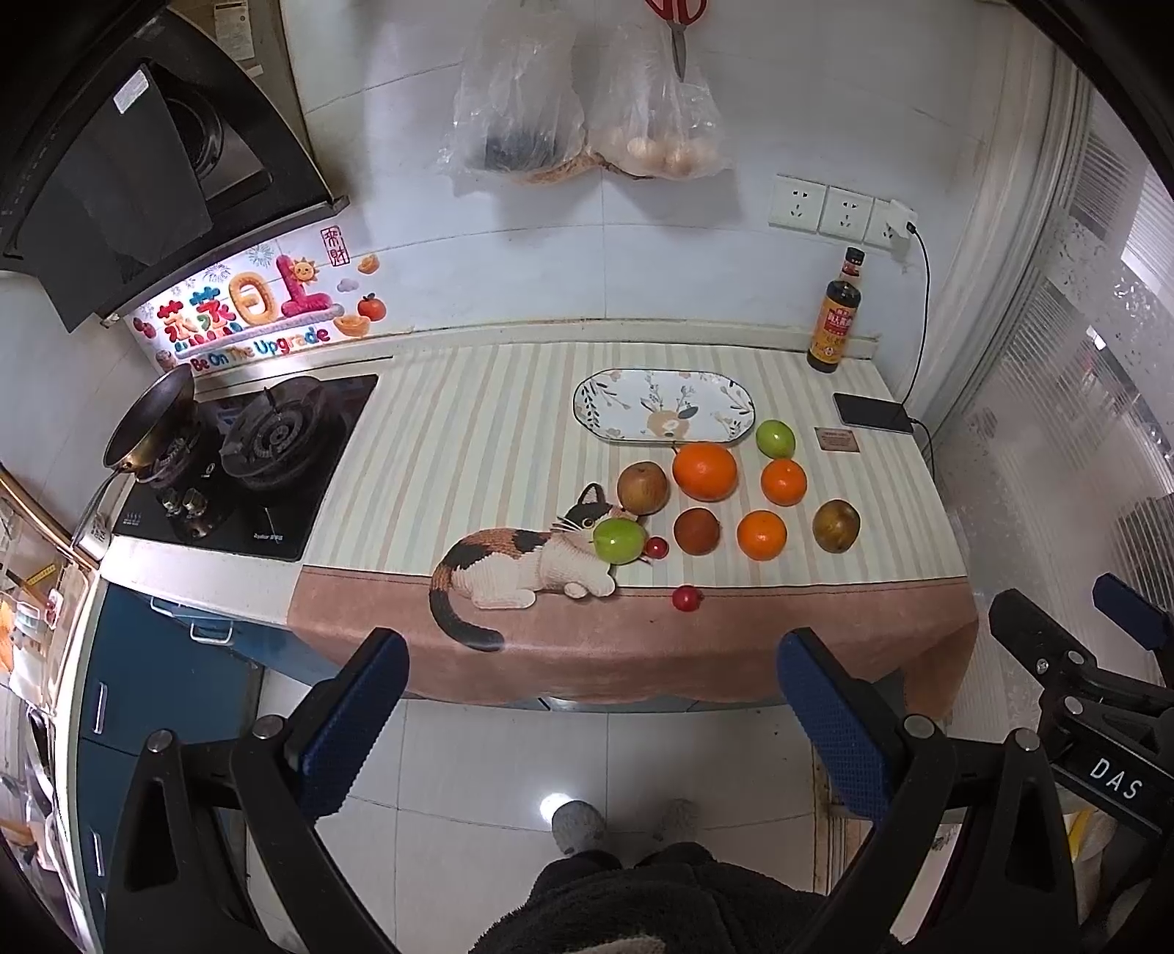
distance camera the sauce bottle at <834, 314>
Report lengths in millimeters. 642 mm
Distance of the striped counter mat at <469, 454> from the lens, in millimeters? 658 mm
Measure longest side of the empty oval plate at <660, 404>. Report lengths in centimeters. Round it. 29 cm
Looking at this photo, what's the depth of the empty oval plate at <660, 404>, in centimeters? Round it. 69 cm
